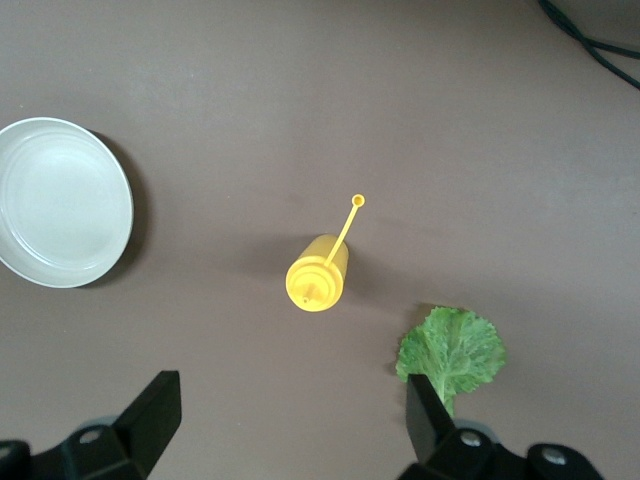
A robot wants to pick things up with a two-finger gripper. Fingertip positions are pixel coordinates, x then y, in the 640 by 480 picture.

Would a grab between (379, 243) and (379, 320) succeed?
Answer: No

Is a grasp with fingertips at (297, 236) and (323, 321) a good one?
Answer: Yes

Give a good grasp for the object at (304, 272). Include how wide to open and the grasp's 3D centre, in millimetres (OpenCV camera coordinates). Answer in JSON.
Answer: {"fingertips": [[313, 315], [324, 225]], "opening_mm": 79, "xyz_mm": [-3, 25, 330]}

